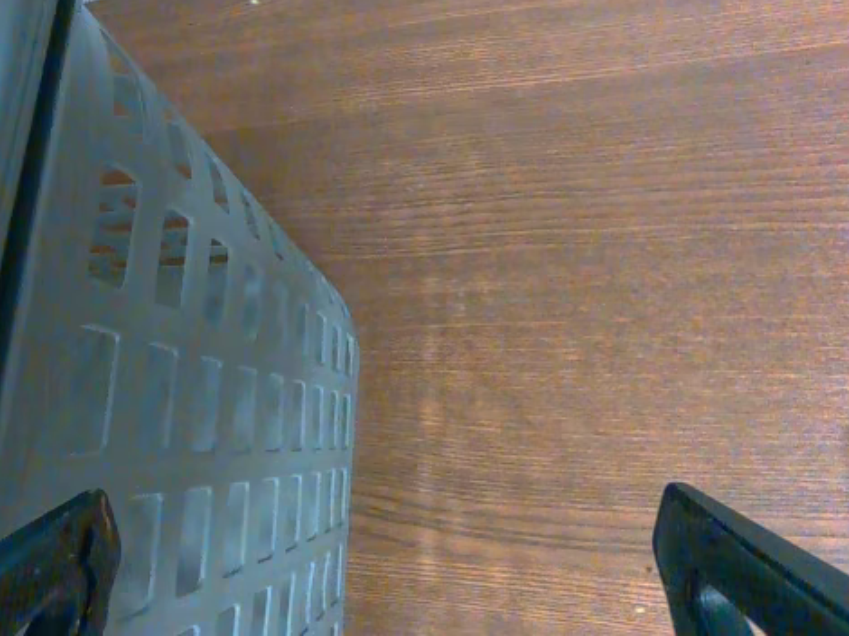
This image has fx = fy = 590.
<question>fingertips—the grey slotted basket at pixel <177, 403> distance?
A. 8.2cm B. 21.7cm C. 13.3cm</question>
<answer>A.</answer>
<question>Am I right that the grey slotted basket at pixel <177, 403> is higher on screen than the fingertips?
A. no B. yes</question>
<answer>B.</answer>
